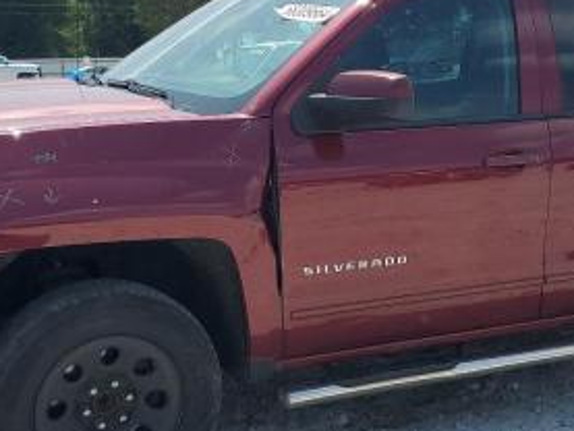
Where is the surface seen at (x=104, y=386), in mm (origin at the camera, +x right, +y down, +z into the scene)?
(-620, 584, 3706)

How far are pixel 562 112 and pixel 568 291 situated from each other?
30.0 inches

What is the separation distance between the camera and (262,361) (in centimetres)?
402

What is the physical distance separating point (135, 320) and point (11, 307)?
1.78 ft

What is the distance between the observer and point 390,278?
408 cm

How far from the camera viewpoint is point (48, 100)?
13.5 feet

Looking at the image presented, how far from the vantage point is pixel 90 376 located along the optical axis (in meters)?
3.68

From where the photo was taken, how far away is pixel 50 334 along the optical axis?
358cm

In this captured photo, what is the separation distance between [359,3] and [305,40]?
0.27m

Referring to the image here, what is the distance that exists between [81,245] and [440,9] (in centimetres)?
171

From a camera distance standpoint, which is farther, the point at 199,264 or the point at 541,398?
the point at 541,398

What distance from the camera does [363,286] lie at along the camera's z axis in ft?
13.3

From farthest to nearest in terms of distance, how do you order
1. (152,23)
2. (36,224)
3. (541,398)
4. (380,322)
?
(152,23), (541,398), (380,322), (36,224)

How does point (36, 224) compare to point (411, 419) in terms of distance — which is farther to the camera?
point (411, 419)

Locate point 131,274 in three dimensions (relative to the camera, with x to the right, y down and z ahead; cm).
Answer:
(-57, 22, 400)

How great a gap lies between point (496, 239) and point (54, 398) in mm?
1795

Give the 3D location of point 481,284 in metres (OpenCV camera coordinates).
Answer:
(0.79, 0.28, 4.27)

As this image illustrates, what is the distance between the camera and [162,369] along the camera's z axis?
12.3 ft

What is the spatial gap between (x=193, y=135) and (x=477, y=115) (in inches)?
47.0

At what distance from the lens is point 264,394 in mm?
4960

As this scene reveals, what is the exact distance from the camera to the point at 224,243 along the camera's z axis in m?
3.78

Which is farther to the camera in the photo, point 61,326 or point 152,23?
point 152,23

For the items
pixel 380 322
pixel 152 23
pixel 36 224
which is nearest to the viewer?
pixel 36 224
